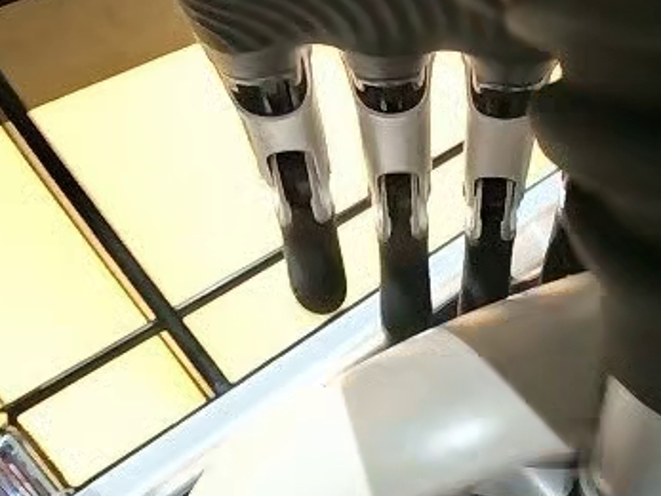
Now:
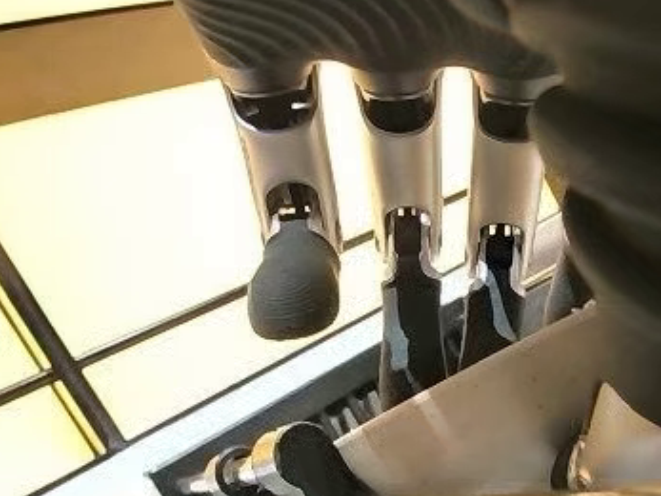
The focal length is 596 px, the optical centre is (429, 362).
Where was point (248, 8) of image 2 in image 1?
on the gripper
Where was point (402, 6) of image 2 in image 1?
on the gripper
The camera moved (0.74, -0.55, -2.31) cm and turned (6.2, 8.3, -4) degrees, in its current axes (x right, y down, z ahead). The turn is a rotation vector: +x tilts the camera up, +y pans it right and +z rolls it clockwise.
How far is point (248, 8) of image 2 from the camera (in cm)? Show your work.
Same point in image 1: it moves with the camera, so can't triangulate
Estimated depth ~ 9.5 cm
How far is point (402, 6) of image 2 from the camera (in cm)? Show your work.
Same point in image 1: it moves with the camera, so can't triangulate
Estimated depth ~ 9.0 cm
